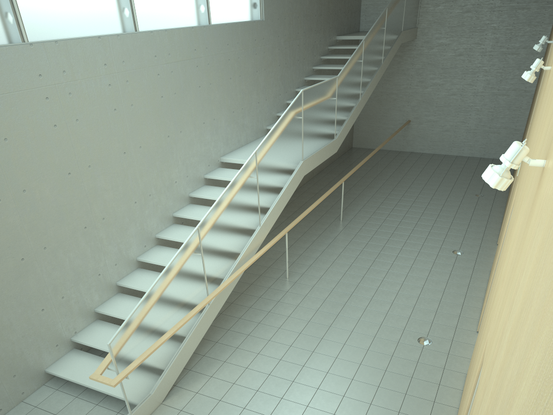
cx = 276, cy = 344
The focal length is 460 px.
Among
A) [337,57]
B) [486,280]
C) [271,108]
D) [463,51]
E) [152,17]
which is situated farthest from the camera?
[463,51]

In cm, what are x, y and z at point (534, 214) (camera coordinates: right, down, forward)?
(94, -48, 167)

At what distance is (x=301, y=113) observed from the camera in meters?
6.95

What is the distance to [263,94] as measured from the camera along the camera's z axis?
8.80 meters

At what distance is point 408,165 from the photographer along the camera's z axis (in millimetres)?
12626

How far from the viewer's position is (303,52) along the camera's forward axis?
32.4ft

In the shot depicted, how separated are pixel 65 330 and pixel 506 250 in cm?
502

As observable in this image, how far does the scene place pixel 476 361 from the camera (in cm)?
367

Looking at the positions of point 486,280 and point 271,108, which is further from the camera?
point 271,108

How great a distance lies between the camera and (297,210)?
33.3 ft

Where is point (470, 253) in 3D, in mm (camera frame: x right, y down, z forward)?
(3459, -1624, 8174)

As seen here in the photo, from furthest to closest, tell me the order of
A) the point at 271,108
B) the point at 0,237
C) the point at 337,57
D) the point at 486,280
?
the point at 337,57
the point at 271,108
the point at 486,280
the point at 0,237

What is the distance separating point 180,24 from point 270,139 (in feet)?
6.89

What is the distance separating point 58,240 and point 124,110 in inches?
75.2

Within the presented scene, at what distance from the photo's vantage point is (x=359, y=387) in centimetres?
546

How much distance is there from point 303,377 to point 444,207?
21.2 feet

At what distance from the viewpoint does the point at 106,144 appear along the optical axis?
5.69m

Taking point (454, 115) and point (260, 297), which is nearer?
point (260, 297)

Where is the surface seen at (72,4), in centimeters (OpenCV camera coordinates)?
(-218, -364, 490)

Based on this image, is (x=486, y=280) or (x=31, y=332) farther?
(x=486, y=280)

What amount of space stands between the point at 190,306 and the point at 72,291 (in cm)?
158

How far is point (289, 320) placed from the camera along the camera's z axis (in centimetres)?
667

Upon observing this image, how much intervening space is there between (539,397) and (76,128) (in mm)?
5885
